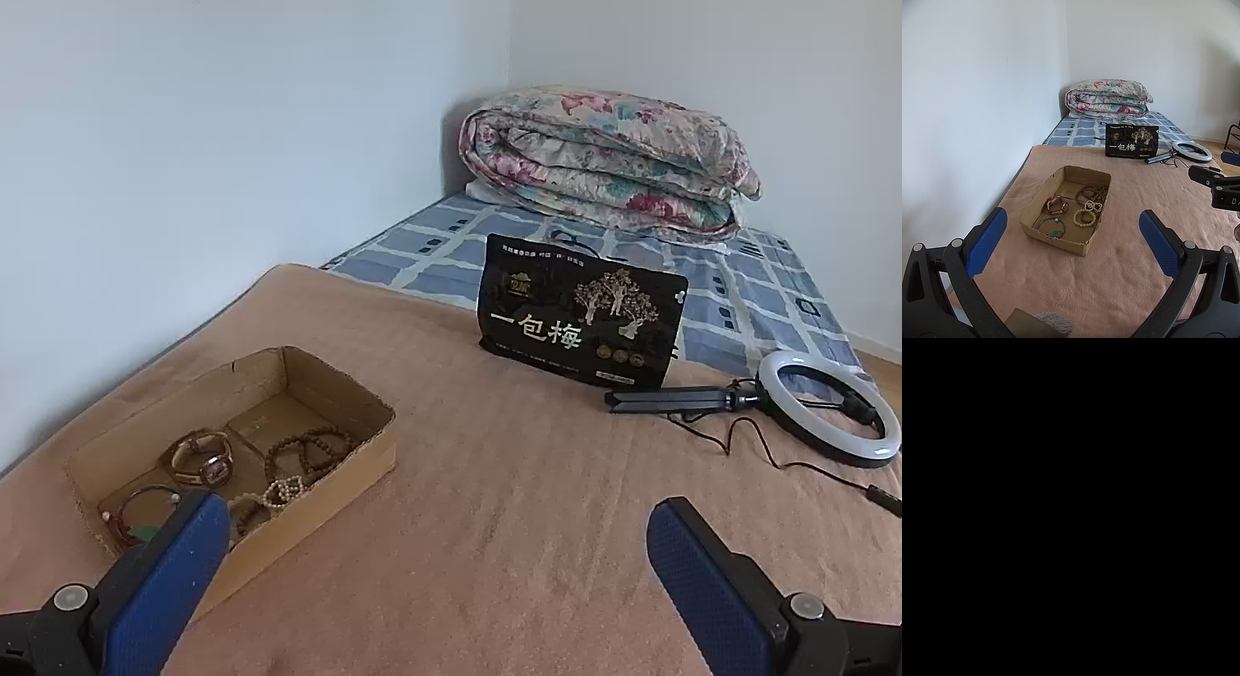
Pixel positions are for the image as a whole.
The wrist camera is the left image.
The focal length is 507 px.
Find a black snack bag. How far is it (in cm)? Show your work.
Pixel: (583, 314)
Edge pixels: (479, 283), (677, 342)
Size in pixels = √((677 - 479)² + (342 - 283)²) = 207 px
Actual size ≈ 23.8 cm
Distance from the camera = focal length · actual size / size in pixels = 507 · 23.8 / 207 = 58.3 cm
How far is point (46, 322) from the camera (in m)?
0.418
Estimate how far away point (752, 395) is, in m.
0.542
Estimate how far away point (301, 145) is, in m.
0.732
